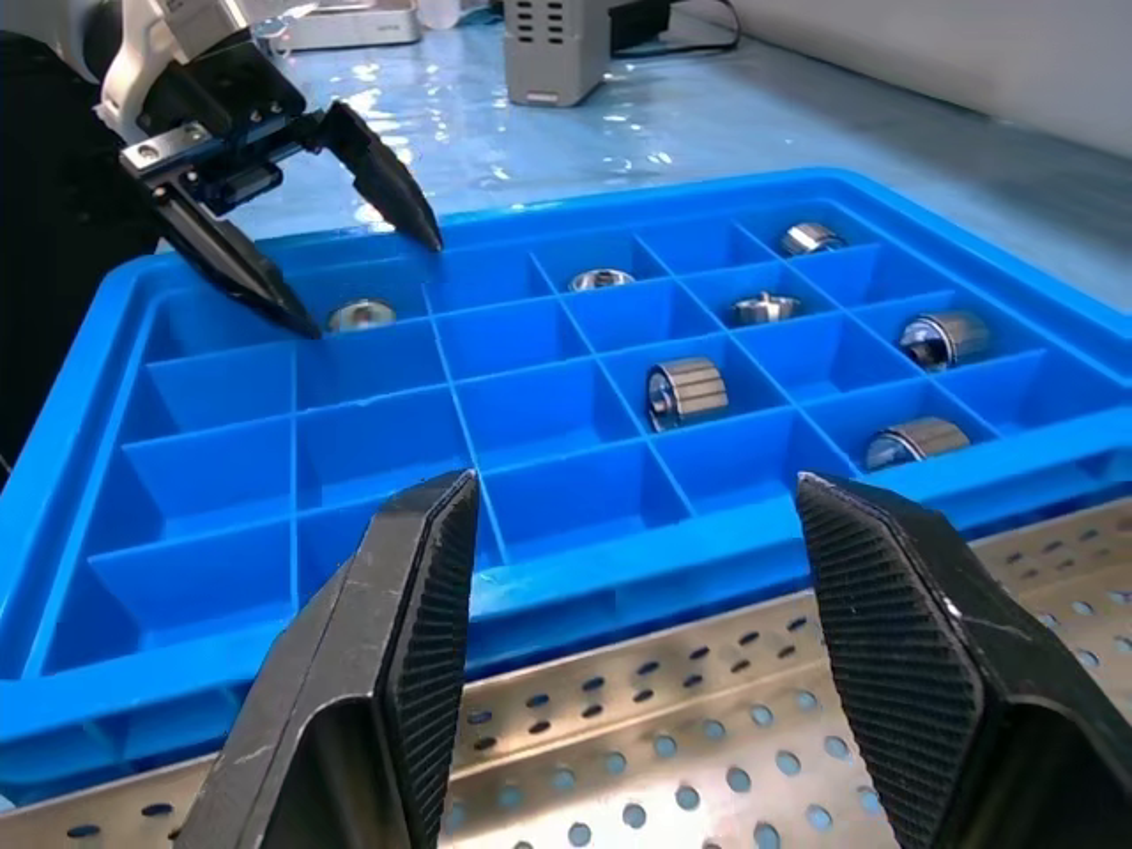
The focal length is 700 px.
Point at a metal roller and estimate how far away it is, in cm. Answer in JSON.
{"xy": [685, 390], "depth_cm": 24.8}
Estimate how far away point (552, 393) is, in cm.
25.9
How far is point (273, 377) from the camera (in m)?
0.269
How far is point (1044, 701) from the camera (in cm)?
5.9
